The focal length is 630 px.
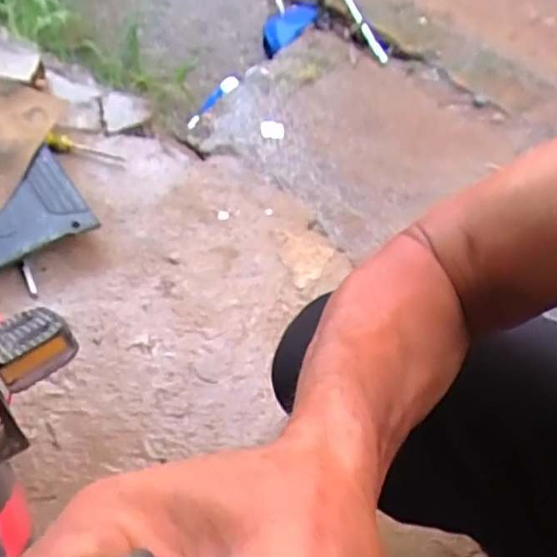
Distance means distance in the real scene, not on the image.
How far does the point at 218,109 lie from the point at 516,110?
692mm

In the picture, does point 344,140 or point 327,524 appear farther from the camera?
point 344,140

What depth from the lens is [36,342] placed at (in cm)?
43.5

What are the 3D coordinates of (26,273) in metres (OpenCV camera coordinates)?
(-0.357, -0.006, 0.883)

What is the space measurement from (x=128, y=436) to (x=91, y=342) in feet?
0.47

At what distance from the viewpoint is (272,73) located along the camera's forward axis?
4.600 ft

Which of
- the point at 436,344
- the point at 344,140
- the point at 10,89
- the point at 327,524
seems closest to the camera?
the point at 327,524

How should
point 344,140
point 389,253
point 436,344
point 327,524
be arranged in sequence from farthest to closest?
point 344,140 → point 389,253 → point 436,344 → point 327,524

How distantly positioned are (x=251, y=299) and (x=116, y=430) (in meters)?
0.26

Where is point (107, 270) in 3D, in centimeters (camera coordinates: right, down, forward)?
(-24.9, -1.2, 90.9)

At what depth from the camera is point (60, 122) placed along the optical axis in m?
1.05

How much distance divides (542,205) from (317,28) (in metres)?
1.26

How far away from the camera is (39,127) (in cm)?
101.1

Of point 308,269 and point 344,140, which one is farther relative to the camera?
point 344,140

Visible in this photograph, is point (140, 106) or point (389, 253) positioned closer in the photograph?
point (389, 253)

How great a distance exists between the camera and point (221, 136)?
1.33m

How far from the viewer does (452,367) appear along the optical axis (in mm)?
364

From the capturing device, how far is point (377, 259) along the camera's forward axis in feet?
1.27

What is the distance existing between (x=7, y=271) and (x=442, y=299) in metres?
0.70

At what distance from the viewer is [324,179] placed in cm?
129.1

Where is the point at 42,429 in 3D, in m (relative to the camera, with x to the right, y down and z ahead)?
(-0.290, 0.186, 0.772)

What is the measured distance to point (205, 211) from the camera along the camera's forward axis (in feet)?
3.21

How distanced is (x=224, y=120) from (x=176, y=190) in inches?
16.49
